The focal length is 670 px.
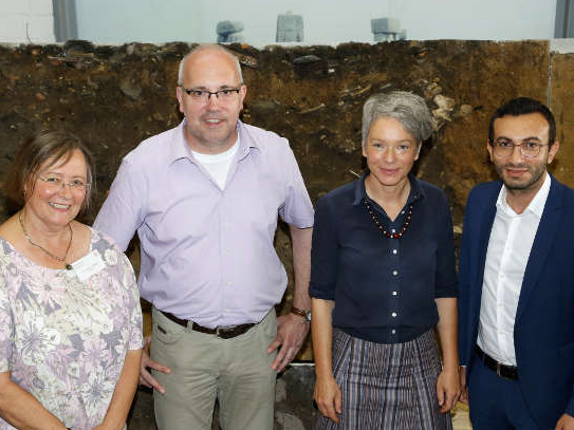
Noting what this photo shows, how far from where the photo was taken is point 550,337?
1.78 metres

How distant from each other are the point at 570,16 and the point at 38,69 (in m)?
3.17

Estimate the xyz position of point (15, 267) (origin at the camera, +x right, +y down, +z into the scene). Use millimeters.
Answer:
(-643, 125, 1560)

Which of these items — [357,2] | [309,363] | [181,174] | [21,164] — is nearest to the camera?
[21,164]

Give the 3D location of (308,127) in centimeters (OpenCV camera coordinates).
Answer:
(8, -35, 269)

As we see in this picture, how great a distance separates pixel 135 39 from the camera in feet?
14.0

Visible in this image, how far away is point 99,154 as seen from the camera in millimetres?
2694

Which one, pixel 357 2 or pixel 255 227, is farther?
pixel 357 2

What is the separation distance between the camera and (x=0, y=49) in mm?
2647

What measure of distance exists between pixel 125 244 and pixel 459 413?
145cm

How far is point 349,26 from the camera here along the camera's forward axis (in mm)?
4272

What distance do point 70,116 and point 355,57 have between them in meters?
1.16

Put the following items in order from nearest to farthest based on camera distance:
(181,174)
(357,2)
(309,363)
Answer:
(181,174) < (309,363) < (357,2)

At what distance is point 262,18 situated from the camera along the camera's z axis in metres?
4.26

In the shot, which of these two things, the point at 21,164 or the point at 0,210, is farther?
the point at 0,210

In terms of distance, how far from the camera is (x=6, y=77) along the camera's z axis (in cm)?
266

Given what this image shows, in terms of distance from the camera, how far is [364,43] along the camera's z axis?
266 cm

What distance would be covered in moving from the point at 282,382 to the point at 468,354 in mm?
783

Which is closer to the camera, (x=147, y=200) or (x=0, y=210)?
(x=147, y=200)

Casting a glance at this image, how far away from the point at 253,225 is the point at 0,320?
0.76 m

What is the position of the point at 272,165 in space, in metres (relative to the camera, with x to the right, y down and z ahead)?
(-0.05, -0.15, 2.07)

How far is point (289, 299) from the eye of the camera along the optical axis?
2.76 metres

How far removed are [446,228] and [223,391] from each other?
84 centimetres
